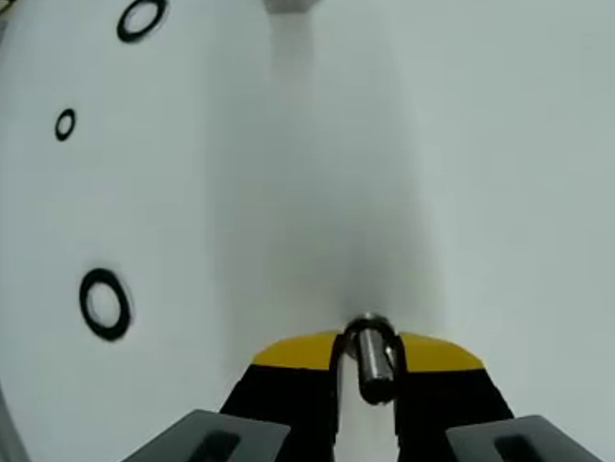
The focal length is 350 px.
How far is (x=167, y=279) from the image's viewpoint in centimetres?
14.7

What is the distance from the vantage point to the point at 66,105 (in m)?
0.161

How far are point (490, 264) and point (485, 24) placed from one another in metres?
0.119

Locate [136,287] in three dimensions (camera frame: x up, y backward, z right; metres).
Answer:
(-0.028, -0.149, -0.080)

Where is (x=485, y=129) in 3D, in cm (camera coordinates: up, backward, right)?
(4.3, -13.5, 7.8)

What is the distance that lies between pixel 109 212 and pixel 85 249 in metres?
0.025

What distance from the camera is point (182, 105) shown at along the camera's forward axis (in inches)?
5.95

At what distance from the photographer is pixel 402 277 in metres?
0.136

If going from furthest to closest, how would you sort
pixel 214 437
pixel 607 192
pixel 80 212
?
pixel 80 212 > pixel 607 192 > pixel 214 437

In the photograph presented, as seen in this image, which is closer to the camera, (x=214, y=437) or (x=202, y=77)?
(x=214, y=437)

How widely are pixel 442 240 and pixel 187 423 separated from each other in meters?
0.114

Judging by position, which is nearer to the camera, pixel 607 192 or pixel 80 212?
pixel 607 192

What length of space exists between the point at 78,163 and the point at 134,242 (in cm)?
5.8

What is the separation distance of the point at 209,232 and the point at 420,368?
0.327 feet

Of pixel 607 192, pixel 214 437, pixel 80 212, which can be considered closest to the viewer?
pixel 214 437

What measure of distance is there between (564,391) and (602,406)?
0.036m

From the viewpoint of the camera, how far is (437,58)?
0.457 ft

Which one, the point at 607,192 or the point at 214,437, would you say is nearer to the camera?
the point at 214,437

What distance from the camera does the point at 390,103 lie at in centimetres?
14.1

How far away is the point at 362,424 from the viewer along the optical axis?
0.135 m

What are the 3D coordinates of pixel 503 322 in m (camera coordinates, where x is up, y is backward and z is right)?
(-0.042, -0.130, 0.082)

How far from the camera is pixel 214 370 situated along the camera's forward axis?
5.63 inches

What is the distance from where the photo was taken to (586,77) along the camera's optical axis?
0.130m
